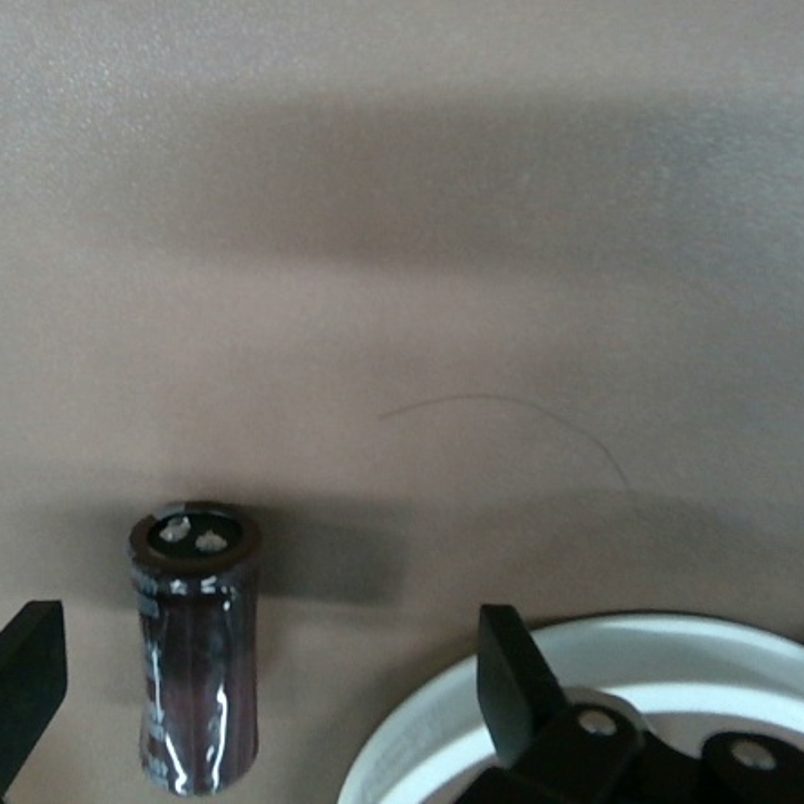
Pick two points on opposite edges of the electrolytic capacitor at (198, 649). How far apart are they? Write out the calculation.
Physical size: about 2.5 cm
Endpoints: (143, 649), (256, 649)
Size in pixels = 256 - 143 = 113 px
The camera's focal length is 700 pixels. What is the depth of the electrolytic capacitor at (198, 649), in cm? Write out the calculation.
Distance = focal length * physical size / size in pixels = 700 * 2.5 / 113 = 15.5 cm
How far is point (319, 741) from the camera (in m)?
0.19
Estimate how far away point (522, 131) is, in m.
0.14
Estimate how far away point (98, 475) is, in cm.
16.8
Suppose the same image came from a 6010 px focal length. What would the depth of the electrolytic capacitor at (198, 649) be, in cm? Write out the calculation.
Distance = focal length * physical size / size in pixels = 6010 * 2.5 / 113 = 133.0 cm
